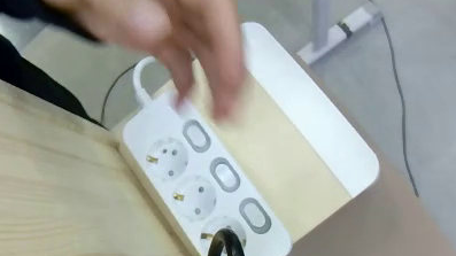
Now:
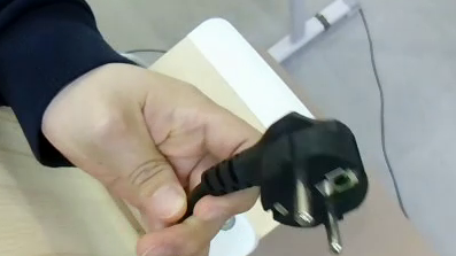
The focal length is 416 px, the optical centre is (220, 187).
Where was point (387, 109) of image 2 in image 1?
[408, 118]
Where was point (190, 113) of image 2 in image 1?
moved
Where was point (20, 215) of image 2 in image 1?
[59, 213]
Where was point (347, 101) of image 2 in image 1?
[368, 109]
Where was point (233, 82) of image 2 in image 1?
[267, 86]
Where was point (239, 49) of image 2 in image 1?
[273, 54]
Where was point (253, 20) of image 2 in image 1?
[275, 27]
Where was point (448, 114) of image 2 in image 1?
out of view
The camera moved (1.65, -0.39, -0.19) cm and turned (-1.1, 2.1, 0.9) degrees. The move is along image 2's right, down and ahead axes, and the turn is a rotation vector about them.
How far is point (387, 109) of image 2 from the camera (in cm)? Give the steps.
Match in image 1: (408, 118)
Lens distortion: too large to triangulate
Depth ~ 125.6 cm
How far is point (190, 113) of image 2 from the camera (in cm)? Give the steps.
Match in image 1: it moved, so can't triangulate
Depth ~ 20.1 cm
